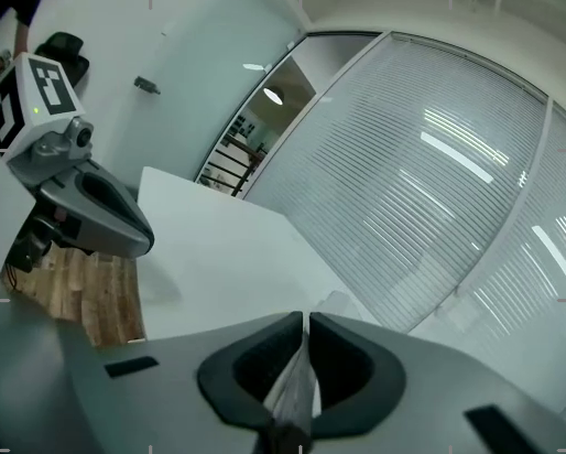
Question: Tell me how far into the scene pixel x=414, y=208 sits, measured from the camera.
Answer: 48.0 centimeters.

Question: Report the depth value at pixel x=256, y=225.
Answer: 53.5 centimeters.

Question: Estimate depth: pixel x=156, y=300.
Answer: 18.1 centimeters.

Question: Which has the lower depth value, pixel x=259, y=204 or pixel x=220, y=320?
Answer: Pixel x=220, y=320.

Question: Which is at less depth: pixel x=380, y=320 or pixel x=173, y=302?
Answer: Pixel x=173, y=302.

